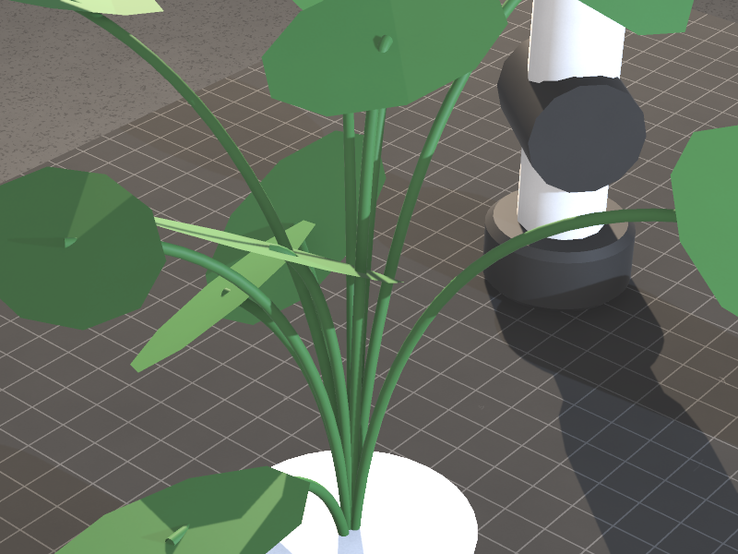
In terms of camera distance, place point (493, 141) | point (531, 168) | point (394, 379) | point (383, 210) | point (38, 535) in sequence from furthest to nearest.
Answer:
1. point (493, 141)
2. point (383, 210)
3. point (531, 168)
4. point (38, 535)
5. point (394, 379)

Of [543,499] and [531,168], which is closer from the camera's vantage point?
[543,499]

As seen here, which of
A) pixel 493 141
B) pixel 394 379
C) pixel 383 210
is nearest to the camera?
pixel 394 379

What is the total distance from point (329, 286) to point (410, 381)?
9.3 cm

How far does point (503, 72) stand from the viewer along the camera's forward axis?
94.2 cm

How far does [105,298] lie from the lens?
0.56 metres

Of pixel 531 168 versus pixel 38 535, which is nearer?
pixel 38 535

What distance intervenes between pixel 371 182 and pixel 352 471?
112 millimetres

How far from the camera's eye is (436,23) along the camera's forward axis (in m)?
0.60

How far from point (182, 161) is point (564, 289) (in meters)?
0.26

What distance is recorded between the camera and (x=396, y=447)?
849 mm

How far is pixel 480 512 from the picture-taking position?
810 millimetres

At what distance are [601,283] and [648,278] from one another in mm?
47

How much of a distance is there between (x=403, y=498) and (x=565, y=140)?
270 millimetres

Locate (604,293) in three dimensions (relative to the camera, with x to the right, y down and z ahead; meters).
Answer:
(0.119, 0.008, 0.945)

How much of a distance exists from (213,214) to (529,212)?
0.18 metres

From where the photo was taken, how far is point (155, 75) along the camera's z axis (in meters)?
3.04

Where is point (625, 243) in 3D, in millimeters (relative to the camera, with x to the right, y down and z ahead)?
(129, -17, 944)

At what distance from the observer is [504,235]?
3.096ft

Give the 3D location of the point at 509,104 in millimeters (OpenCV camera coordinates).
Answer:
(70, -85, 927)

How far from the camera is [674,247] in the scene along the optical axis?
100.5 cm

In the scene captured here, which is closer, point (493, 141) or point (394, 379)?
point (394, 379)

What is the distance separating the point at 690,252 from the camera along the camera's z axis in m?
0.54
